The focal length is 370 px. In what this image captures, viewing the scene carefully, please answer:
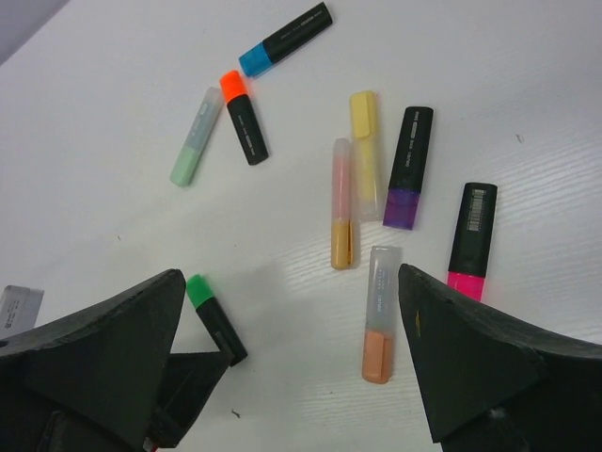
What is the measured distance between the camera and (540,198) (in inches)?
10.97

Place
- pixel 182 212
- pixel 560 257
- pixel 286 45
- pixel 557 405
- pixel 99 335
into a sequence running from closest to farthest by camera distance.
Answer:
pixel 557 405 → pixel 99 335 → pixel 560 257 → pixel 286 45 → pixel 182 212

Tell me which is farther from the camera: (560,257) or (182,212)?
(182,212)

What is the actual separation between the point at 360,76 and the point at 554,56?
0.15 metres

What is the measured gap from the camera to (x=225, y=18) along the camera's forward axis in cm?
42.6

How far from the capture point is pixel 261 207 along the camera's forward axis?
390 millimetres

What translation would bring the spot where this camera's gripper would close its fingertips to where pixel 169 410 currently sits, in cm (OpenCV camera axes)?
(-9.2, 11.3, 11.9)

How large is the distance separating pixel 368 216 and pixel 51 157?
1.675ft

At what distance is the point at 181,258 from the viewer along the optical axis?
1.426 ft

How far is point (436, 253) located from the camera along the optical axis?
30.9 centimetres

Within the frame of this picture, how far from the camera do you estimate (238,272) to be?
1.303 feet

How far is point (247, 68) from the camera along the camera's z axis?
0.39 m

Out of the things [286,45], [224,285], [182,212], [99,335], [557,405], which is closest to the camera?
[557,405]

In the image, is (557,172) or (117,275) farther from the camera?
(117,275)

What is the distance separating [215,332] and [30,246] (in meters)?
0.39

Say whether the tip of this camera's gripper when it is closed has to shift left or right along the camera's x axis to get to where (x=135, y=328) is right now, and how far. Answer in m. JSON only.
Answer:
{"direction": "left", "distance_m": 0.043}

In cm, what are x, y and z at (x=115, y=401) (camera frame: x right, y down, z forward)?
(-4.8, 4.5, 9.5)

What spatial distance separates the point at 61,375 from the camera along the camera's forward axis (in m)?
0.07

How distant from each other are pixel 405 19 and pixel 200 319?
0.37 metres

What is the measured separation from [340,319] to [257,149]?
0.618ft

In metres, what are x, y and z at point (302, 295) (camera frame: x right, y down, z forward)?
(0.000, 0.065, 0.362)

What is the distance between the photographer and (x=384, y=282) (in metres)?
0.32

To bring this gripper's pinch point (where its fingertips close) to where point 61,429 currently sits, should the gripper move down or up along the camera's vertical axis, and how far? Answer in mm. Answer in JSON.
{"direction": "down", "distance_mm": 21}

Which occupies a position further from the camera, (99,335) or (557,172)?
(557,172)

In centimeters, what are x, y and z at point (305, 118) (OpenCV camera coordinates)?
(0.3, -11.0, 37.2)

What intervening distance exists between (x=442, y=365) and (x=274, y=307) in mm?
283

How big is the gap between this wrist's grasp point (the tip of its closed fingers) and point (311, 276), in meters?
0.21
